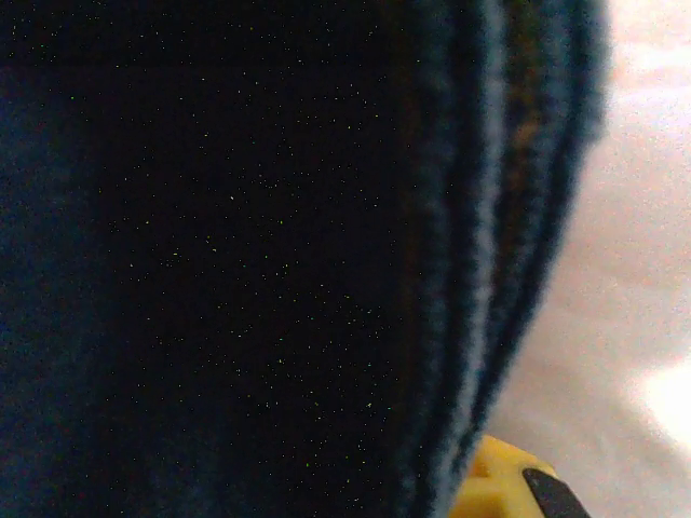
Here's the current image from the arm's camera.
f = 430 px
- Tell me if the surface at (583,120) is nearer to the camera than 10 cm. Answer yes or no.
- Yes.
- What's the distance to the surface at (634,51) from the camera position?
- 6.8 cm.
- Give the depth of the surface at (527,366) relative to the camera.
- 10.0 cm.
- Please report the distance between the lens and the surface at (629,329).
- 8.3 cm.
